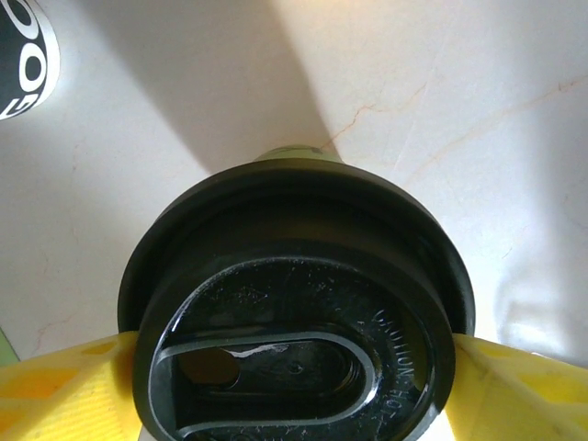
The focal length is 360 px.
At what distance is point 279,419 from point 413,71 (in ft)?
0.508

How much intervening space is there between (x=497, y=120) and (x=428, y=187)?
4.5 centimetres

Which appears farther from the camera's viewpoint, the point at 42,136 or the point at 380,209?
the point at 42,136

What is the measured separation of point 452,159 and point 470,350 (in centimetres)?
12.6

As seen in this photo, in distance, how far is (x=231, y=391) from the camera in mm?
86

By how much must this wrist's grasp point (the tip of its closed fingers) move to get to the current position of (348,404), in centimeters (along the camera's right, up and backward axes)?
(1.2, -0.9, 1.1)

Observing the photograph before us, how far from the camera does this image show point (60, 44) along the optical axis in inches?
6.60

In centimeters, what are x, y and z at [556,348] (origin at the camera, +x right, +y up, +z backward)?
(16.4, -8.0, -22.2)

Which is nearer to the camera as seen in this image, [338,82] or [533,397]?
[533,397]

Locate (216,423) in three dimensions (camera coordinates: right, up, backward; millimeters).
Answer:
(-17, -46, -82)

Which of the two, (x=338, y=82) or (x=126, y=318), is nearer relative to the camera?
(x=126, y=318)

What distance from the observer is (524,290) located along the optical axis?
208 millimetres

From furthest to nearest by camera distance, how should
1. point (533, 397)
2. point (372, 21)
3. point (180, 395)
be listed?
point (372, 21), point (180, 395), point (533, 397)

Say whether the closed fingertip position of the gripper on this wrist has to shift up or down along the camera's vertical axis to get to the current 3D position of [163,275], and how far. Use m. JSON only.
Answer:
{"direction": "up", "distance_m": 0.022}

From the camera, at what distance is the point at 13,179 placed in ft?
0.633

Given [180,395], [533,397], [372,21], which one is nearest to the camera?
[533,397]

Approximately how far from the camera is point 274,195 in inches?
3.14

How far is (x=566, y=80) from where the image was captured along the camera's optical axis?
166 mm

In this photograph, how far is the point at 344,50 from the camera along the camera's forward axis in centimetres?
16.5

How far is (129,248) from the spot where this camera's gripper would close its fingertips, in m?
0.148

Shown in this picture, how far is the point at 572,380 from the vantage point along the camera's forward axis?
68 millimetres

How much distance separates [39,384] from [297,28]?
0.159m

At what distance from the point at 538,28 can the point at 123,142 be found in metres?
0.203

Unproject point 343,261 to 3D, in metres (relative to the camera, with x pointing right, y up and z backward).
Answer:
(0.010, -0.008, -0.068)

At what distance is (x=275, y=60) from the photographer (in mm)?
167

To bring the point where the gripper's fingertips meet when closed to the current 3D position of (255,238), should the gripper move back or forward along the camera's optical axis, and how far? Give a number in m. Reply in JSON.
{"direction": "back", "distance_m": 0.025}
